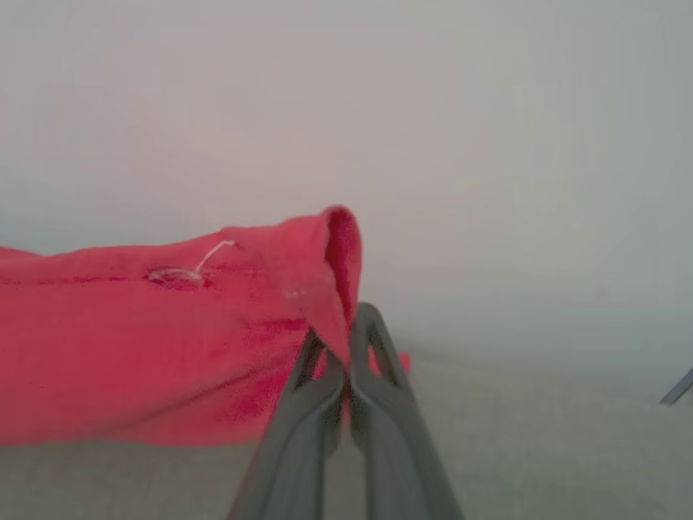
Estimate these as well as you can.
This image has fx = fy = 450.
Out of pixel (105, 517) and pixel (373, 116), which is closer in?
pixel (105, 517)

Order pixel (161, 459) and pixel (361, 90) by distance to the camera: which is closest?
pixel (161, 459)

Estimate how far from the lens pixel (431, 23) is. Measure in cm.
22.9

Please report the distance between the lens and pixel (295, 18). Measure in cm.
23.6

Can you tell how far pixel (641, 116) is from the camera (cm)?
25.2

